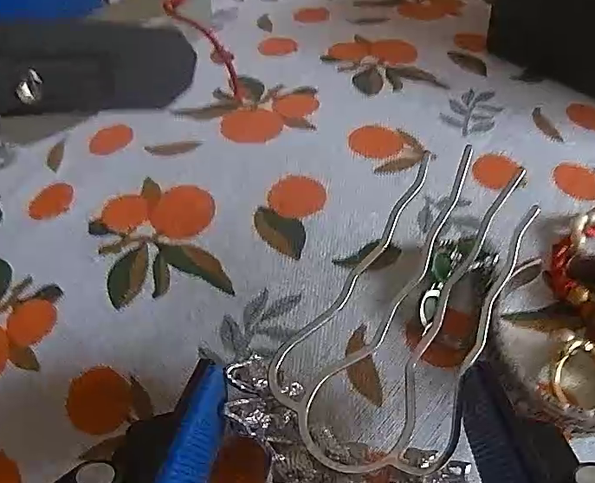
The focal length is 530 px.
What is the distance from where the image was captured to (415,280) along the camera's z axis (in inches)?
6.33

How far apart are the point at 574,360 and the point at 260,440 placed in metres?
0.089

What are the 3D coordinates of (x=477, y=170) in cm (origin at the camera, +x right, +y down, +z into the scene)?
(6.7, -2.7, 19.2)

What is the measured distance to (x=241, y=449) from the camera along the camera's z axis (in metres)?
0.130

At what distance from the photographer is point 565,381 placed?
0.431 feet

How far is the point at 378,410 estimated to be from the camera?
0.134 metres

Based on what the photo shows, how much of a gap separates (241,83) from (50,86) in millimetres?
165

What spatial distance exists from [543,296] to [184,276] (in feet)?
0.373

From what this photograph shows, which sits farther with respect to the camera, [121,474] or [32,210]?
[32,210]

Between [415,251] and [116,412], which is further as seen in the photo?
[415,251]

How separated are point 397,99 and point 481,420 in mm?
163

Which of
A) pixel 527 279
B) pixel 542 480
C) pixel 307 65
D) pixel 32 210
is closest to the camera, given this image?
pixel 542 480

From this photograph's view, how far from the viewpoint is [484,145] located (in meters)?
0.202

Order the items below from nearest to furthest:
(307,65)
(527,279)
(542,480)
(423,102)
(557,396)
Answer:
(542,480) < (557,396) < (527,279) < (423,102) < (307,65)

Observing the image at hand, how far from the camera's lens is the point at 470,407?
4.14 inches

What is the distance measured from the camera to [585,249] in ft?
0.521

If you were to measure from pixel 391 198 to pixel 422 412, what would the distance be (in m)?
0.080

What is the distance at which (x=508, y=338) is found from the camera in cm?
14.4

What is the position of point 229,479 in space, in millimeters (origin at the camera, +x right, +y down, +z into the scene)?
(-18, 60, 125)

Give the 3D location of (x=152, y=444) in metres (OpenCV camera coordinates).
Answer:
(-0.026, 0.035, 0.087)

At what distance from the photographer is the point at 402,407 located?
0.441ft

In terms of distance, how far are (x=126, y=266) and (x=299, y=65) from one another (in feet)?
0.440
